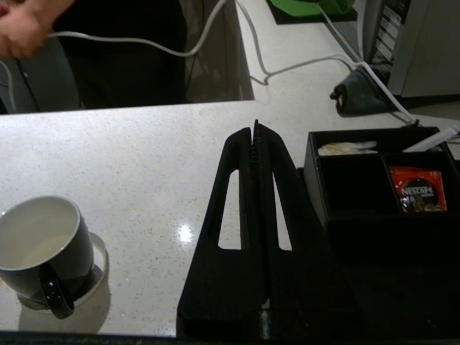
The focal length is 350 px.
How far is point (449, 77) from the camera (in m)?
0.578
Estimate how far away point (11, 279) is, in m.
0.313
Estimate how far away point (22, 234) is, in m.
0.367
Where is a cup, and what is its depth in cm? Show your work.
Location: (37, 244)
Edges: (0, 217), (90, 278)
Size in pixels = √((90 − 0)² + (278 − 217)²) = 109 px
Actual size ≈ 10.9 cm
Distance from the camera = focal length × actual size ÷ size in pixels = 350 × 10.9 ÷ 109 = 35.0 cm
